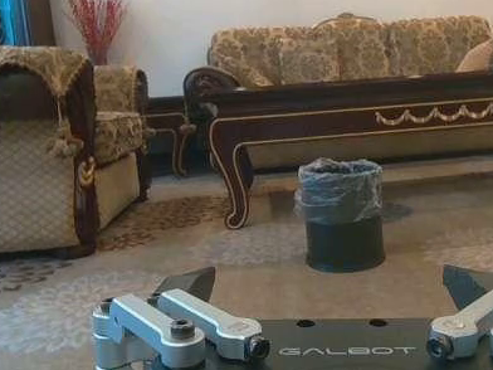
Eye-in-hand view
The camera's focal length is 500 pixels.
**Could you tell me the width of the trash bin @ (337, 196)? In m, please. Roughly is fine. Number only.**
0.21

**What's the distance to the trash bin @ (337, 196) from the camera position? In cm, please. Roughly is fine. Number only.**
130

